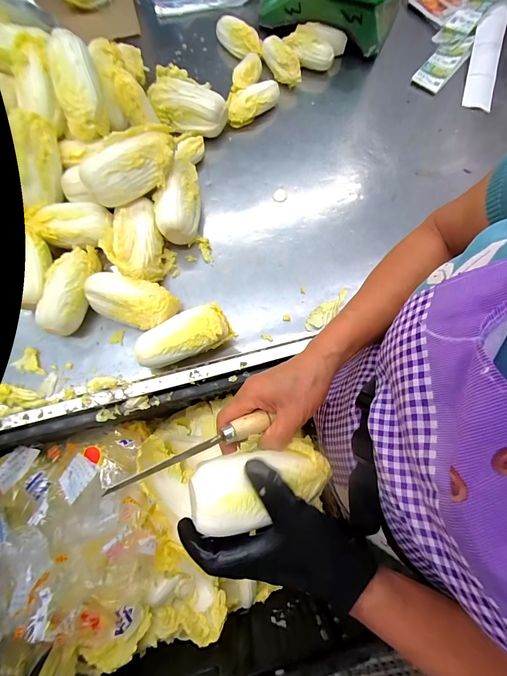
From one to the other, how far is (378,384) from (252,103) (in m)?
0.62

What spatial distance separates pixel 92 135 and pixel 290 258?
0.40 m

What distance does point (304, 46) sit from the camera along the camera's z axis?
65.4 cm

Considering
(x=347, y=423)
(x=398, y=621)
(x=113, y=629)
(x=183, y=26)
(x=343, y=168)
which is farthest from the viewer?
(x=183, y=26)

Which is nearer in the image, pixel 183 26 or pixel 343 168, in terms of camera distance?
pixel 343 168

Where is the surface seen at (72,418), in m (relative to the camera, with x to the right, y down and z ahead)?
(-0.265, 0.118, 0.447)

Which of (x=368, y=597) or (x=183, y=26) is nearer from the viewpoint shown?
(x=368, y=597)

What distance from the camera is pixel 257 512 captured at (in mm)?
265

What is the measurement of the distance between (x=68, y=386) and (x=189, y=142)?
488 millimetres

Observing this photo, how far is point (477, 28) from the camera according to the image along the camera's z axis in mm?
649

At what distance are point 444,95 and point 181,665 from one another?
1.14 metres

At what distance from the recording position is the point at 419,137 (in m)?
0.63

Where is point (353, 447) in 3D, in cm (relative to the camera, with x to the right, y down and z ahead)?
(10.9, 11.9, 33.1)

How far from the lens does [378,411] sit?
0.877ft

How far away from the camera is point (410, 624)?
22.8cm

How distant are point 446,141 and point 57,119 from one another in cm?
74.6

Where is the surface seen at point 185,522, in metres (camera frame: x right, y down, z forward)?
(-0.067, 0.181, 0.299)

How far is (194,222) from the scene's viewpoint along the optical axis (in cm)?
51.9

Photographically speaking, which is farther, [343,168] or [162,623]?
[343,168]

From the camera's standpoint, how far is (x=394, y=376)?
0.24 metres

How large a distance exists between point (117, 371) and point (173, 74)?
612 mm

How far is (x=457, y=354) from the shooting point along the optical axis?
18.7cm

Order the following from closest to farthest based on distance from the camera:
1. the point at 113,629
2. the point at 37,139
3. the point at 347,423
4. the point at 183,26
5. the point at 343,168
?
the point at 347,423 < the point at 113,629 < the point at 37,139 < the point at 343,168 < the point at 183,26
